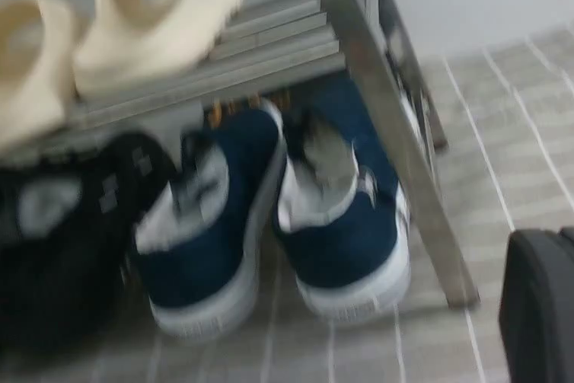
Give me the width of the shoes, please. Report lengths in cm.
8.9
